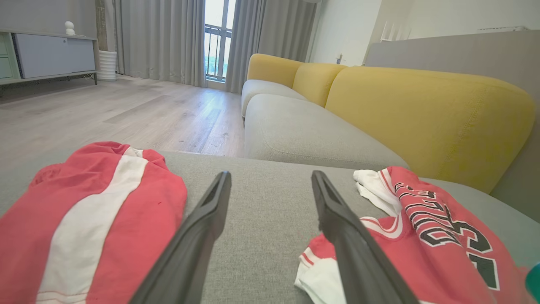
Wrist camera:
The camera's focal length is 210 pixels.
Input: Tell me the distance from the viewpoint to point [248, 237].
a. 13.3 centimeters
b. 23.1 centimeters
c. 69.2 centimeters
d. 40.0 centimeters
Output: b
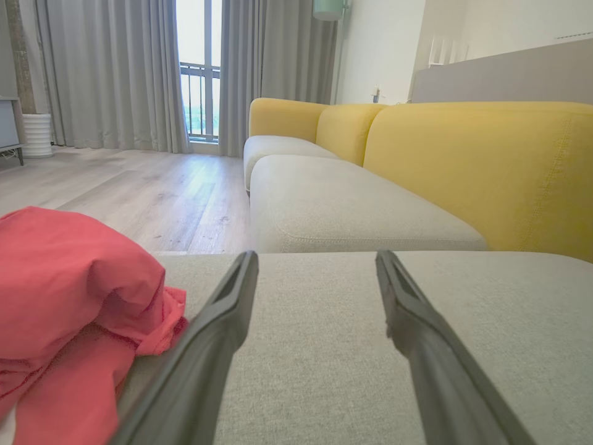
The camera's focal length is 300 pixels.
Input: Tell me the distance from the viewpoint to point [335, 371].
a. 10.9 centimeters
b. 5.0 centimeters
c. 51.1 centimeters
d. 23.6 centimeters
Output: d
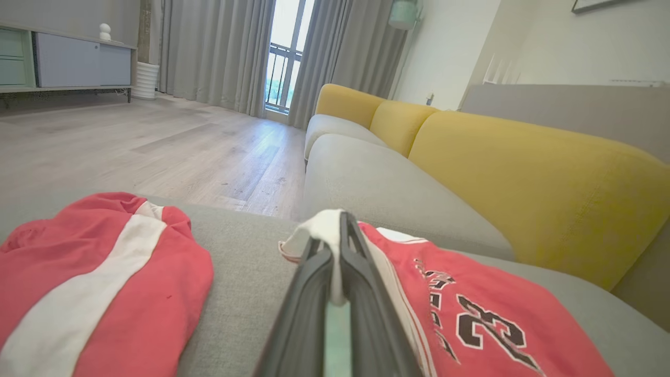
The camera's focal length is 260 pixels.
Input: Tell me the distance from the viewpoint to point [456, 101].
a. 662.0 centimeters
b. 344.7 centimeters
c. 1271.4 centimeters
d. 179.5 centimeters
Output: d
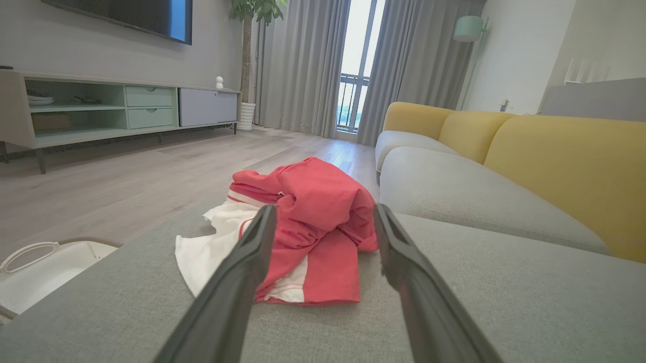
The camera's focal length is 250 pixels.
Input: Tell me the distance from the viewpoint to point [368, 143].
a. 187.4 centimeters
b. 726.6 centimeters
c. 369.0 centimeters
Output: c
